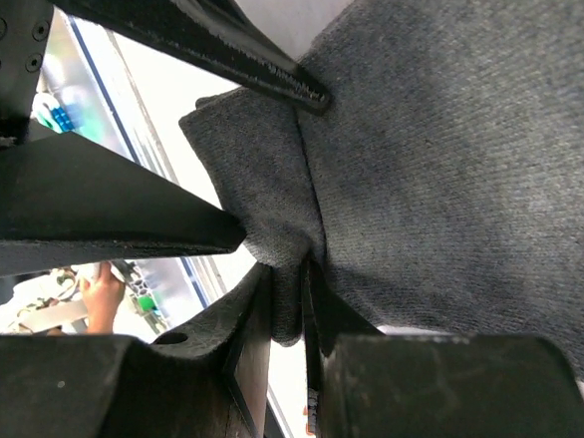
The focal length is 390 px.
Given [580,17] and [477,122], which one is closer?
[580,17]

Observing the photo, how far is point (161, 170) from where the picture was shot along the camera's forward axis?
0.964 ft

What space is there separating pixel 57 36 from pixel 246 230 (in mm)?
426

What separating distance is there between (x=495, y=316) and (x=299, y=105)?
7.0 centimetres

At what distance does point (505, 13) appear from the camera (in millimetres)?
65

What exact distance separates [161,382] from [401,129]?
0.247ft

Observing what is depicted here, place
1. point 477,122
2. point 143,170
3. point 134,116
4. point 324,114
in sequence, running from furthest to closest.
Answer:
point 134,116 > point 143,170 > point 324,114 > point 477,122

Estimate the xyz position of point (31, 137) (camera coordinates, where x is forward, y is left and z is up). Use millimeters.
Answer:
(120, 79, 25)

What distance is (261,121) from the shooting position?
0.12 m

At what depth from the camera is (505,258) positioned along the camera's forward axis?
83 mm

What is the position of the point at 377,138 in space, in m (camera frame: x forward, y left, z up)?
(0.100, -0.022, 0.021)

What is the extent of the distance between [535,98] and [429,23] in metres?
0.03

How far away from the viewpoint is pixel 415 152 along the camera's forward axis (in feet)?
0.30

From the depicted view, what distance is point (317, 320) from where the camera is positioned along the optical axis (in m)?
0.09

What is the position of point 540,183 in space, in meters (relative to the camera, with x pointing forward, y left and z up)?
(0.072, -0.047, 0.007)

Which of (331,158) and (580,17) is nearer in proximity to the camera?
(580,17)

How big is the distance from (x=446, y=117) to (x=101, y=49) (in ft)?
0.94

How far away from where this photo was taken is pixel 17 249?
0.09 m

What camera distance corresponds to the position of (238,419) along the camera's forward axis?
7.3cm

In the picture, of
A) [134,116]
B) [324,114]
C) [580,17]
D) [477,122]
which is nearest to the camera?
[580,17]

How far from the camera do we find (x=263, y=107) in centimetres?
11.7

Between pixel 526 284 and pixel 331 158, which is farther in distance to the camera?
pixel 331 158

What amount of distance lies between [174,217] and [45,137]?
4.6 centimetres
